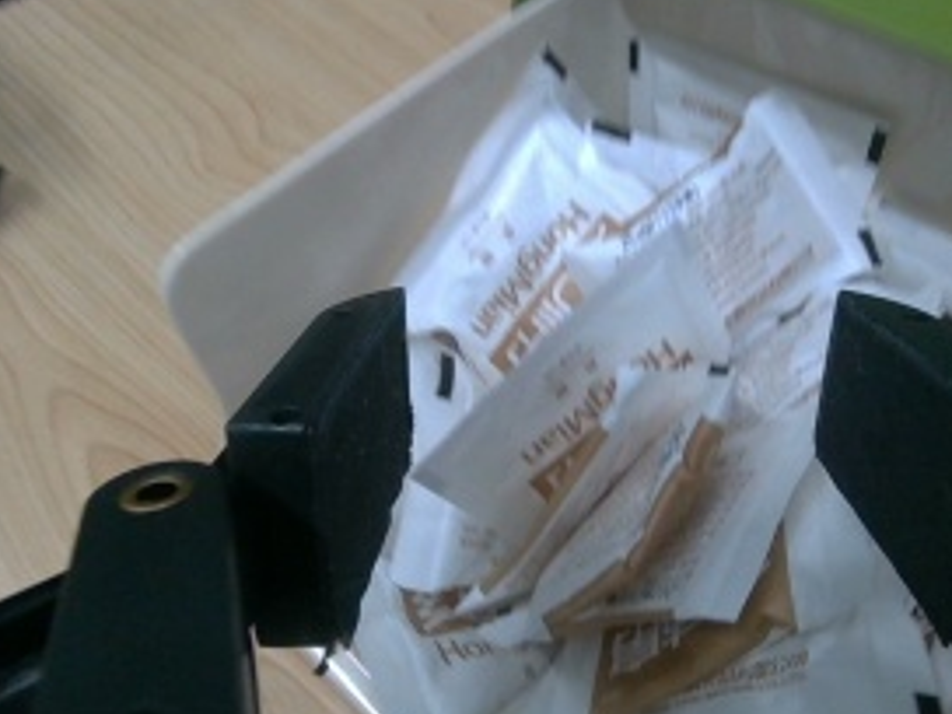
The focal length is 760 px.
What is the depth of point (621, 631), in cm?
12.7
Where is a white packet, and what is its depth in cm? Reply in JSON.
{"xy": [642, 323], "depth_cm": 14.6}
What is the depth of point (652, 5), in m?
0.179
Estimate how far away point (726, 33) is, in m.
0.173
